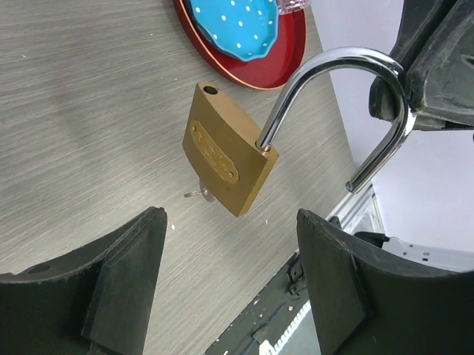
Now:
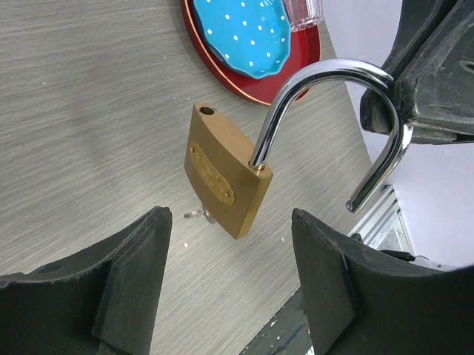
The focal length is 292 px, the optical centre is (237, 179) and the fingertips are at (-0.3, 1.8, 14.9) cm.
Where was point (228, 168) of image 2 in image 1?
[234, 148]
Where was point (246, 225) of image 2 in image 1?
[248, 204]
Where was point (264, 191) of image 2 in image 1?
[268, 172]
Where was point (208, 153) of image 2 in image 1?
[212, 133]
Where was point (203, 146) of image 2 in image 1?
[206, 126]
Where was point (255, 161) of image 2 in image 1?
[263, 142]
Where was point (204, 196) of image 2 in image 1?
[204, 175]
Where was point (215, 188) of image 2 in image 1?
[218, 167]
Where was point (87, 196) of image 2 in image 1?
[73, 177]
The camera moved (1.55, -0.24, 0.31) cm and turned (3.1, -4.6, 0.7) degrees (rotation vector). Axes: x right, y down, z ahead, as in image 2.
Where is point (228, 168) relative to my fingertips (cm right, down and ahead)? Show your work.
In image 1: (234, 148)
Lens distortion: small
Corrected for the turn = (234, 148) rotated by (-3.1, 4.6, -0.7) degrees = (257, 164)
Disparity in x = 257 - 228 = 29 px
Pixels from centre = 257 - 237 = 20 px
Depth = (focal length * move right - pixels from centre * move ahead) / disparity = (292 * 1.55 - 20 * 0.31) / 29 = (452.6 - 6.2) / 29 = 446.4 / 29 = 15.4 cm
Right of the camera = (x - centre x) * depth / focal length = (228 - 237) * 15.4 / 292 = -0.5 cm
Down from the camera = (y - centre y) * depth / focal length = (168 - 179) * 15.4 / 292 = -0.6 cm
Offset = (right, down, depth) - fingertips = (-0.5, -0.6, 15.4) - (-0.3, 1.8, 14.9) = (-0.2, -2.4, 0.5) cm
If I closed now, would that point be between the fingertips? no
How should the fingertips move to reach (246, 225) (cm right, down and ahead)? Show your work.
In image 1: (248, 204)
Lens distortion: small
Corrected for the turn = (248, 204) rotated by (-3.1, 4.6, -0.7) degrees = (272, 220)
Disparity in x = 272 - 246 = 26 px
Pixels from centre = 272 - 237 = 35 px
Depth = (focal length * move right - pixels from centre * move ahead) / disparity = (292 * 1.55 - 35 * 0.31) / 26 = (452.6 - 10.85) / 26 = 441.75 / 26 = 17.0 cm
Right of the camera = (x - centre x) * depth / focal length = (246 - 237) * 17.0 / 292 = 0.5 cm
Down from the camera = (y - centre y) * depth / focal length = (225 - 179) * 17.0 / 292 = 2.7 cm
Offset = (right, down, depth) - fingertips = (0.5, 2.7, 17.0) - (-0.3, 1.8, 14.9) = (0.8, 0.9, 2.1) cm
If I closed now, would that point be between the fingertips? no
